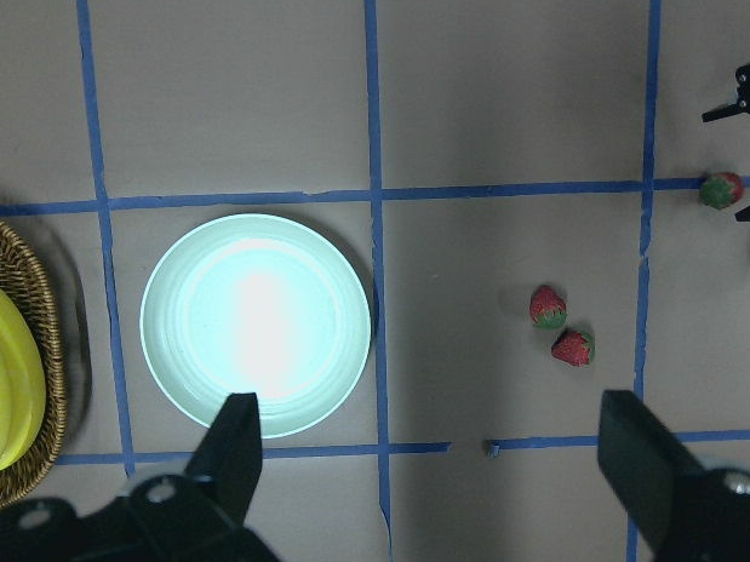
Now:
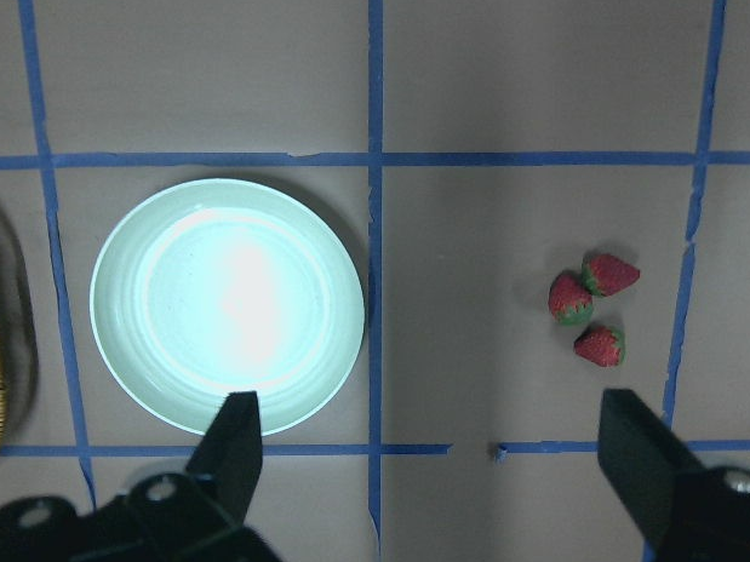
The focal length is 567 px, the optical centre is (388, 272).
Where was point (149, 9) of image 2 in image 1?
[190, 81]
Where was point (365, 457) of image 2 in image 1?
[375, 456]
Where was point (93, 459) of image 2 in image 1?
[137, 465]
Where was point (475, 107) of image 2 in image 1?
[457, 150]
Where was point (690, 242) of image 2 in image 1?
[643, 256]
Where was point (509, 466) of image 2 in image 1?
[502, 462]
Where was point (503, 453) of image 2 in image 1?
[496, 449]
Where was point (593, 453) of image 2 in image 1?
[576, 448]
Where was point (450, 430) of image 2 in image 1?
[449, 429]
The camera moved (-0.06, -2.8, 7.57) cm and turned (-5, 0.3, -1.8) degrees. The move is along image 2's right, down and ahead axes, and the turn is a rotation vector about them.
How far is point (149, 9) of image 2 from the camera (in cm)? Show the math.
Match in image 1: (190, 81)
Lens distortion: small
Without the rotation = (190, 81) rotated by (5, -0.3, 1.8) degrees = (187, 17)
Shift in x = 187 - 149 = 38 px
Pixels from centre = 187 - 388 = -201 px
Depth = (focal length * move right - pixels from centre * move ahead) / shift = (567 * (-0.06) - (-201) * 7.57) / 38 = (-34.02 - (-1521.57)) / 38 = 1487.55 / 38 = 39.1 cm
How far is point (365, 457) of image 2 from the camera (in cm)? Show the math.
Match in image 1: (375, 456)
Lens distortion: small
Without the rotation = (375, 456) rotated by (5, -0.3, 1.8) degrees = (368, 402)
Shift in y = 402 - 457 = -55 px
Pixels from centre = 402 - 272 = 130 px
Depth = (focal length * move down - pixels from centre * move ahead) / shift = (567 * (-2.8) - 130 * 7.57) / (-55) = (-1587.6 - 984.1) / (-55) = -2571.7 / (-55) = 46.8 cm
